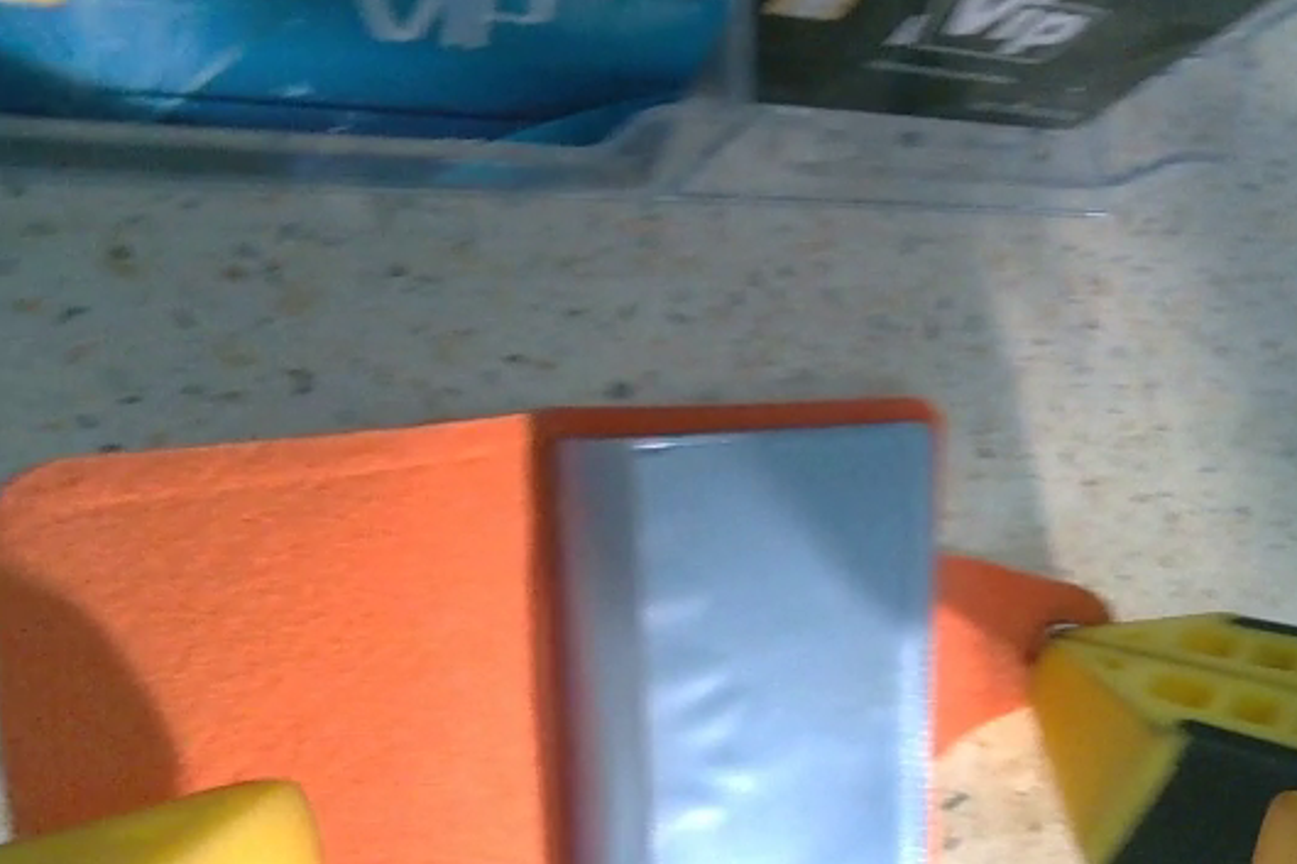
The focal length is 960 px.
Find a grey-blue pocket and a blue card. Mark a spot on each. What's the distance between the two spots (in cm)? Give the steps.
Grey-blue pocket: at (750, 715), depth ~ 15.2 cm
Blue card: at (358, 6), depth ~ 10.4 cm
Difference across the image ~ 9.9 cm
Depth difference = 15.2 - 10.4 = 4.8 cm
Total distance = sqrt(difference across the image**2 + depth difference**2) = sqrt(9.9**2 + 4.8**2) = 11.0 cm
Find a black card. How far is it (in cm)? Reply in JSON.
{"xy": [1016, 15], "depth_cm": 14.0}
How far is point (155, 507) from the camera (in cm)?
11.7
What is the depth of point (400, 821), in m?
0.136
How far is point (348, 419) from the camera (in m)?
0.134
